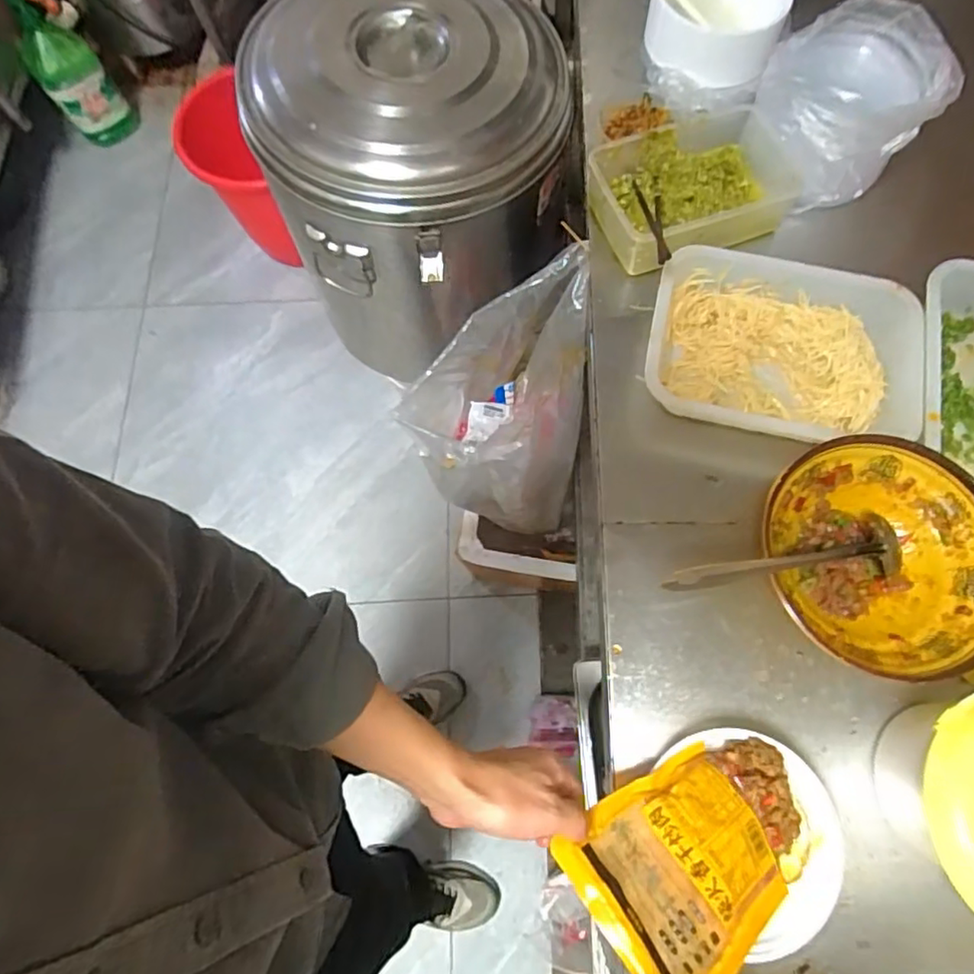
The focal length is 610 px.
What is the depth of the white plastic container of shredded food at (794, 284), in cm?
66.9
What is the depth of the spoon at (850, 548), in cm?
55.8
